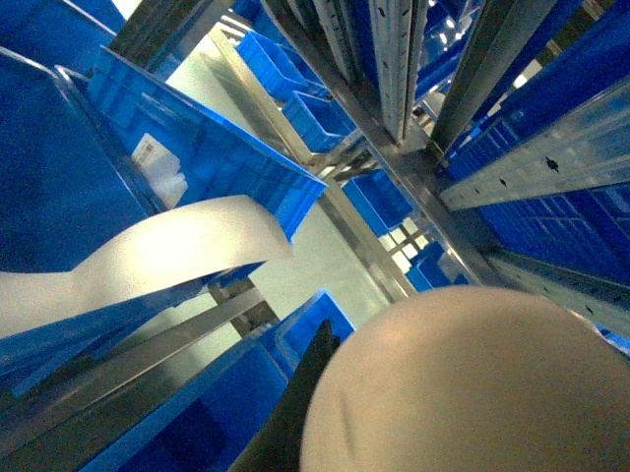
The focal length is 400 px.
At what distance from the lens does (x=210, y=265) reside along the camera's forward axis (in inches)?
18.00

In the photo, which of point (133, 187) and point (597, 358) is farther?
point (133, 187)

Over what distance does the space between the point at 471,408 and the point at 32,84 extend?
2.181 ft

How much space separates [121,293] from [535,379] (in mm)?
437

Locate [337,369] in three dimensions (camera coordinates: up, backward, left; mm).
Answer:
(-27, -86, -3)

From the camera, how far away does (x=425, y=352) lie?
7.7cm

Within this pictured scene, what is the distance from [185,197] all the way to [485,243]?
50.6cm

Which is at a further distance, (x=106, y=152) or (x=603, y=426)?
(x=106, y=152)

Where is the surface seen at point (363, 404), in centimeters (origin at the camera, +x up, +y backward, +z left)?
(-3.0, -7.4, -0.7)

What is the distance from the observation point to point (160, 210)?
1.778ft

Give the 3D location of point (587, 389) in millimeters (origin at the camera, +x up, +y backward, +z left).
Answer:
(-24, -67, -45)

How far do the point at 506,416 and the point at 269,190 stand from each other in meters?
0.538

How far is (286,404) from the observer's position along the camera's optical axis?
87 millimetres

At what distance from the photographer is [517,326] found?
0.251 ft

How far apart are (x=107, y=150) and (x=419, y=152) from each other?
55.1cm

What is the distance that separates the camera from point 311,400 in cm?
8.4

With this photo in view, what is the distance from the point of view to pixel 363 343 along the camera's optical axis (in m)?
0.087

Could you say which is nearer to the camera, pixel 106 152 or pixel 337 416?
pixel 337 416

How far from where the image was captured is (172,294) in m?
0.462

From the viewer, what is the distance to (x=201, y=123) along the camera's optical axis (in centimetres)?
55.2

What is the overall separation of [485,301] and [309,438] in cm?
4.6
